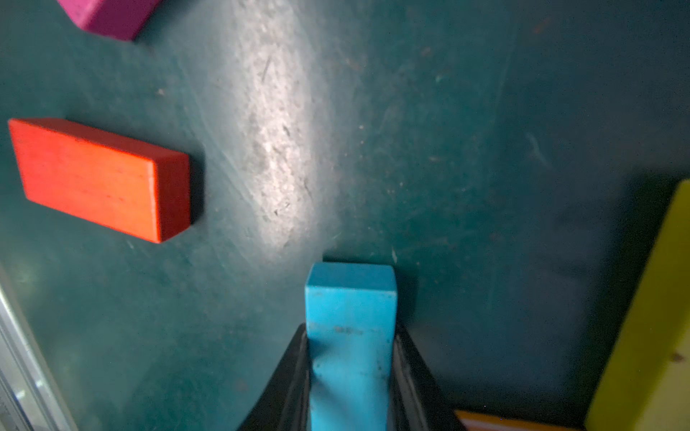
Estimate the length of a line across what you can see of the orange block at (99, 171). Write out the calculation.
True size: about 3.2 cm
Edge pixels: (85, 219), (111, 133)
Apparent size = sqrt((111 - 85)^2 + (219 - 133)^2) = 90 px
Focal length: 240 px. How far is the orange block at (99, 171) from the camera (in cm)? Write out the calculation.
Distance = focal length * true size / apparent size = 240 * 3.2 / 90 = 8.5 cm
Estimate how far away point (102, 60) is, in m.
0.088
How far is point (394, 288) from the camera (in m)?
0.076
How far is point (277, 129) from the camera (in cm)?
8.3
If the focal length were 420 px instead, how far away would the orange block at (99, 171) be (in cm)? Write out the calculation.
Distance = focal length * true size / apparent size = 420 * 3.2 / 90 = 14.9 cm
